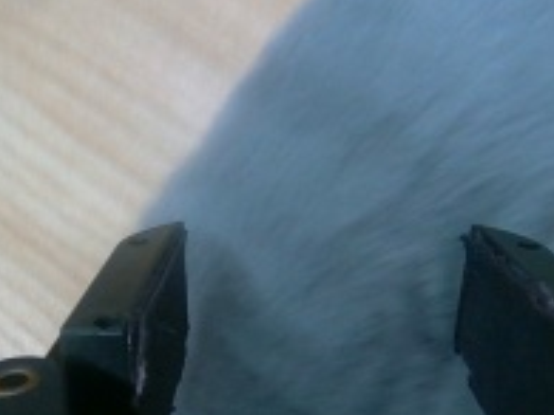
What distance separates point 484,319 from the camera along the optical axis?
94 millimetres

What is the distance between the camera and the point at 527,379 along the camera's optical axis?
0.080m

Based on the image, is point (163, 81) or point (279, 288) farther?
point (163, 81)

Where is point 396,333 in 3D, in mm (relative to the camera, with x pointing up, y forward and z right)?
(-24, 117, 23)

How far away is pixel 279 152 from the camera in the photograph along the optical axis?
151mm

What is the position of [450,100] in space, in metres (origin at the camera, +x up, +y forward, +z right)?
(0.024, 0.144, 0.039)

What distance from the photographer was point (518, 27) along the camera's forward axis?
0.152 metres

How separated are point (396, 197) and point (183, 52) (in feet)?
0.263

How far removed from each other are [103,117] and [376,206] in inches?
3.23

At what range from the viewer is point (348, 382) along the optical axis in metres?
0.112

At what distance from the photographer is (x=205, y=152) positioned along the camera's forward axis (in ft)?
0.527

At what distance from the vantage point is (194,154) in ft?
0.530

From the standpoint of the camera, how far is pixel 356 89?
0.507ft

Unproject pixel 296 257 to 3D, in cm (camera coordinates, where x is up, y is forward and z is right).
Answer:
(-1.1, 13.1, 0.4)

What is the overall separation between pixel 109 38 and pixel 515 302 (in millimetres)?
143

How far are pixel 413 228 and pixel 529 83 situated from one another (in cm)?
4.6

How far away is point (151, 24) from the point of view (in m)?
0.184

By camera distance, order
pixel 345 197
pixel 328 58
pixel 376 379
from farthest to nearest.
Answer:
pixel 328 58 > pixel 345 197 > pixel 376 379

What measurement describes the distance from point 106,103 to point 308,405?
0.341 feet

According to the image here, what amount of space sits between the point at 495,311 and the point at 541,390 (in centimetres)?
1.7

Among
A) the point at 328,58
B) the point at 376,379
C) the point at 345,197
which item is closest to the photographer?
the point at 376,379

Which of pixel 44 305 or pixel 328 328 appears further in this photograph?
pixel 44 305
